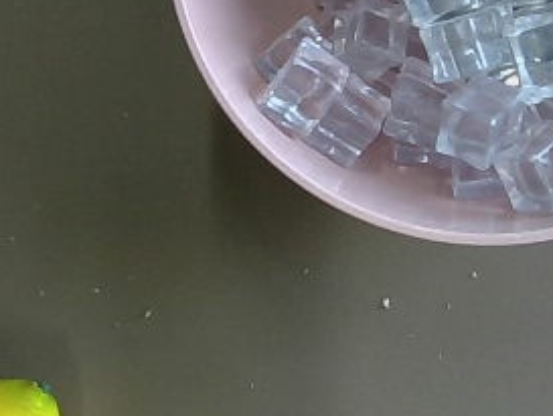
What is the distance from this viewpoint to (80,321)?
40.1 centimetres

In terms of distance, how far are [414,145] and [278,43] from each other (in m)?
0.061

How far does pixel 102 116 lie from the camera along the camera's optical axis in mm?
397

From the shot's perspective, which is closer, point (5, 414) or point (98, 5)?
point (5, 414)

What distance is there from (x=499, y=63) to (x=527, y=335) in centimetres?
13.1

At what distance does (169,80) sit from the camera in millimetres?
392

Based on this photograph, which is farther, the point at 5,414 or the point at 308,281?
the point at 308,281

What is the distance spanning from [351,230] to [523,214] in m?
0.096

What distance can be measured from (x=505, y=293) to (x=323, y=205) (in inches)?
3.21

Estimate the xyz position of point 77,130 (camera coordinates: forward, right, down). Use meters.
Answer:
(0.398, -0.083, -0.033)

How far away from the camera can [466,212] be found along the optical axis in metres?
0.315

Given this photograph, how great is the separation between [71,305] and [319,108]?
0.490ft

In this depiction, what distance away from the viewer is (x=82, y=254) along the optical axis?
40.0 cm

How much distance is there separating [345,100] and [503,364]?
0.134m

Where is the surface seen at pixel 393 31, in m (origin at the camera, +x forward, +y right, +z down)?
(0.323, 0.041, -0.062)

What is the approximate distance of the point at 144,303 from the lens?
1.302 feet

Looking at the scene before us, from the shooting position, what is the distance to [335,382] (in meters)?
0.387

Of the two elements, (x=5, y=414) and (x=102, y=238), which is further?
(x=102, y=238)

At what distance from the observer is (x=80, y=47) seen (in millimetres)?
397

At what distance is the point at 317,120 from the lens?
0.320m

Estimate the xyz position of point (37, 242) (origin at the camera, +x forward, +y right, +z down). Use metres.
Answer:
(0.402, -0.100, 0.014)
